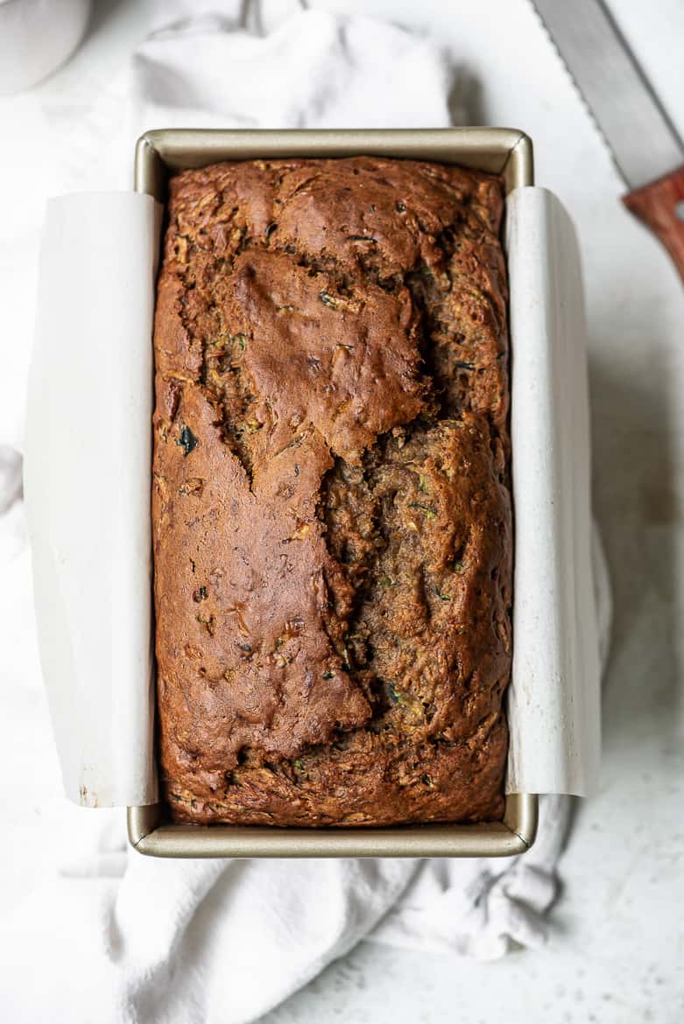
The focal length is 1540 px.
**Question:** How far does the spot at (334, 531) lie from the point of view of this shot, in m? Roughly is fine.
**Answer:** 0.49 meters.

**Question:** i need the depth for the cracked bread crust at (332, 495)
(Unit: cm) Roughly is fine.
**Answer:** 49 centimeters.

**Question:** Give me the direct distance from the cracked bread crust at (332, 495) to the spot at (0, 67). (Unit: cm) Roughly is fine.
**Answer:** 26 centimeters.

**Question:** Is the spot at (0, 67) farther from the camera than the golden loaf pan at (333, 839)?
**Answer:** Yep.

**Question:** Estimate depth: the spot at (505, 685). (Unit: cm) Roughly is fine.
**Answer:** 52 centimeters.

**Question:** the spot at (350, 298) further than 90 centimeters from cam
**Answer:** Nope.

